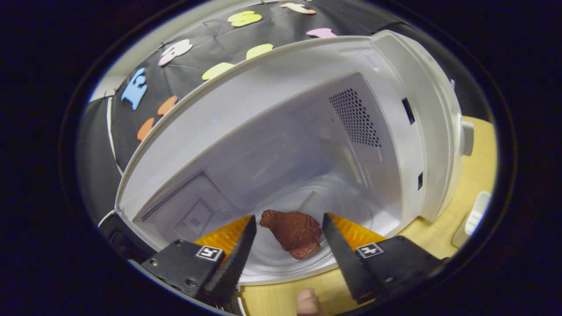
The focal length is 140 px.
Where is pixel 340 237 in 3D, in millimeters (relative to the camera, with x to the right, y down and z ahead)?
(44, 65, 85)

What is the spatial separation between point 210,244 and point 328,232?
0.352 ft

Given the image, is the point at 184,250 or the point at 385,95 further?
the point at 385,95

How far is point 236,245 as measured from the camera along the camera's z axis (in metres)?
0.076

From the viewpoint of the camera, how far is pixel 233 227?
105mm

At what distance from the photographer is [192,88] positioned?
0.431 m

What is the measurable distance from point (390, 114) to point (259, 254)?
9.94 inches

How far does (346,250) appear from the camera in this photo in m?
0.069

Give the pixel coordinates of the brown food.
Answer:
(293, 232)

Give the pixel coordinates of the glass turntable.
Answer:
(351, 211)

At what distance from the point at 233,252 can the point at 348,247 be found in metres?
0.074

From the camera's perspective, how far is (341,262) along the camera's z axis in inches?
2.76

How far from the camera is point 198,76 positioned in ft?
1.392

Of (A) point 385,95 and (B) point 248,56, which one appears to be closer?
(A) point 385,95

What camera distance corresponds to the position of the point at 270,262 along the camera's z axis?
0.500ft

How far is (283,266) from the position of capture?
5.39 inches

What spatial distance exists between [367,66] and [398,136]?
0.064 meters

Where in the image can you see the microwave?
(272,131)

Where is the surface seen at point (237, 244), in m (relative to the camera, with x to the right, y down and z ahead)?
(-0.031, 0.064, 0.076)

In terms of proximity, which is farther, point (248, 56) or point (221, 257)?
point (248, 56)
